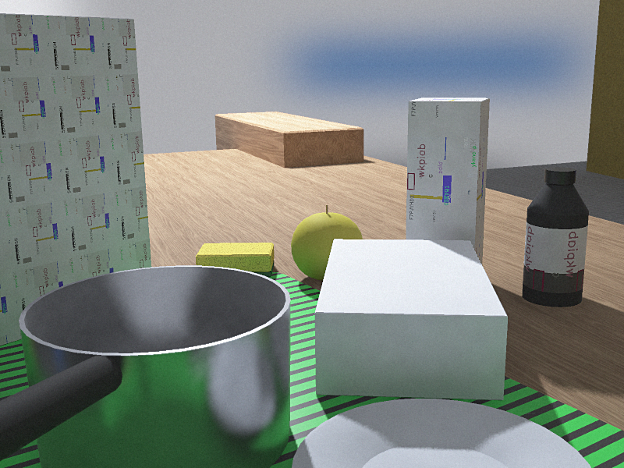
<question>How much more distant than the pot located at (x=155, y=391) is the bottle located at (x=555, y=242)? Report lengths in millimeters. Tell me briefly.</question>
<answer>About 322mm.</answer>
<question>ok so the sponge located at (x=239, y=257) and the point at (x=523, y=230), which one is further away from the camera in this shot
Tell me briefly.</question>
<answer>The point at (x=523, y=230) is the farther one.</answer>
<question>depth from camera for the box located at (x=447, y=169)
Report lengths in millimeters. Tell me briefly.</question>
<answer>736mm.</answer>
<question>What's the camera depth reading for the point at (x=258, y=446)? Report lengths in millimeters. Tell me briefly.</question>
<answer>427mm from the camera.</answer>
<question>Of the two, the point at (x=183, y=388) and the point at (x=299, y=291), which one is farther back? Tell me briefly.</question>
<answer>I think the point at (x=299, y=291).</answer>
